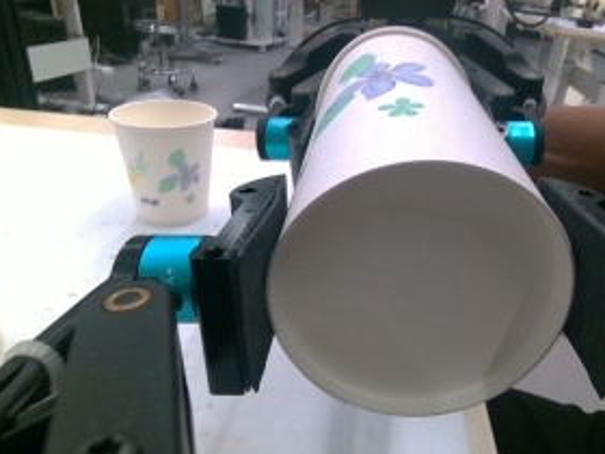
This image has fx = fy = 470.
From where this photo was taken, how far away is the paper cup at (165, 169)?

It's roughly 12.9 inches from the lens.

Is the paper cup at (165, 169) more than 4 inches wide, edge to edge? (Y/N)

N.

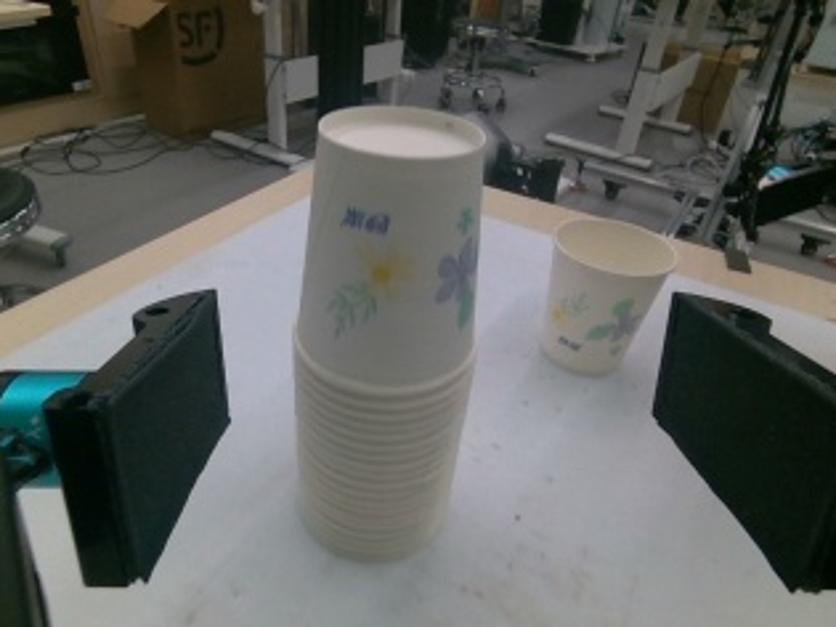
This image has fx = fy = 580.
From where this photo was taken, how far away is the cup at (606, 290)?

It's roughly 12.8 inches from the lens.

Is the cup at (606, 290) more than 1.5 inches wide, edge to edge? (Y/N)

Y.

